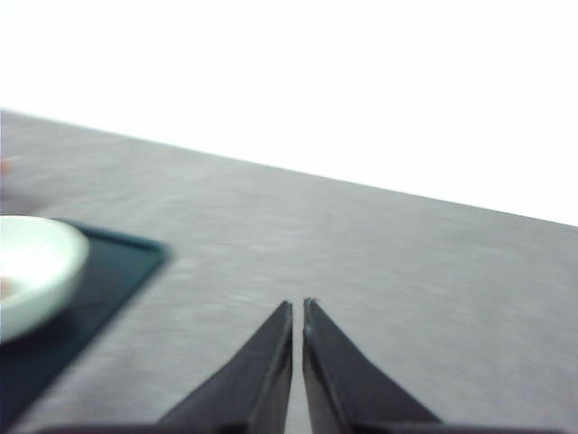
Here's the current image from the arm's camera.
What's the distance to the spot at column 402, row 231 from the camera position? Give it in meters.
Maybe 0.578 m.
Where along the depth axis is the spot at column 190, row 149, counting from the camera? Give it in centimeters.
75.0 cm or so.
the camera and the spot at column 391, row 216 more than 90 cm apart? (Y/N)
N.
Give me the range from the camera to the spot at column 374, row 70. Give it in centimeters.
Roughly 63.1 cm from the viewpoint.
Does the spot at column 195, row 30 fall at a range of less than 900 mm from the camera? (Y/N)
Y.
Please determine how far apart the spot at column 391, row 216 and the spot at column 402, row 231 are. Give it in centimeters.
My estimate is 4.6 cm.
